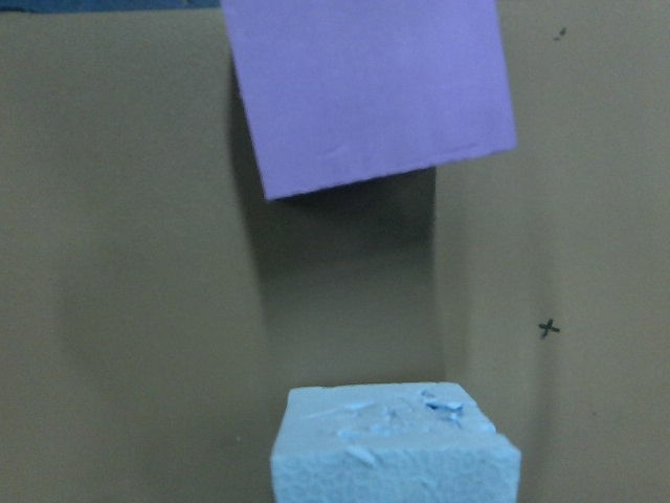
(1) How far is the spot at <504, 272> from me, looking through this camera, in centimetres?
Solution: 17.9 cm
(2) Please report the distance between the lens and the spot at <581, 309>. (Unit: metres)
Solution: 0.184 m
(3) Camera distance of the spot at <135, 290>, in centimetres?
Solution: 16.5 cm
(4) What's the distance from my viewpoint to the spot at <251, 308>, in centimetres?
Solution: 17.0 cm
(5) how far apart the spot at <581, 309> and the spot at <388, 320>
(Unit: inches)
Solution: 2.9 in
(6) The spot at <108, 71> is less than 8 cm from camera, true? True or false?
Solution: false
